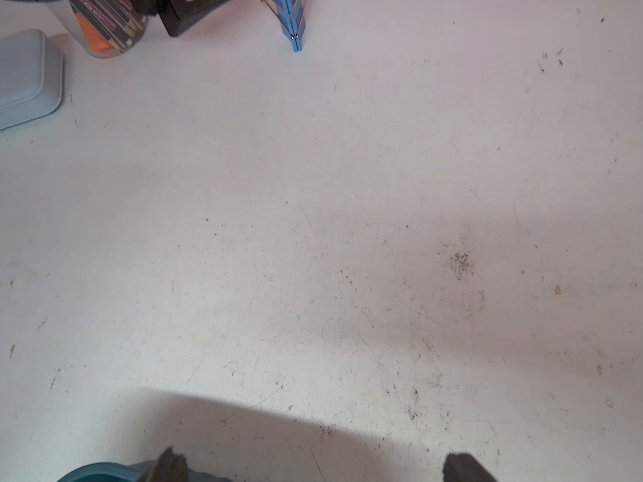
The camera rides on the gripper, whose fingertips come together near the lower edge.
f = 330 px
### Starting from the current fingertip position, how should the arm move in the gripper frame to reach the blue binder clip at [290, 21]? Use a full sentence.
The fingertips need to go 1.3 inches to the left, 6.1 inches up and 12.7 inches forward.

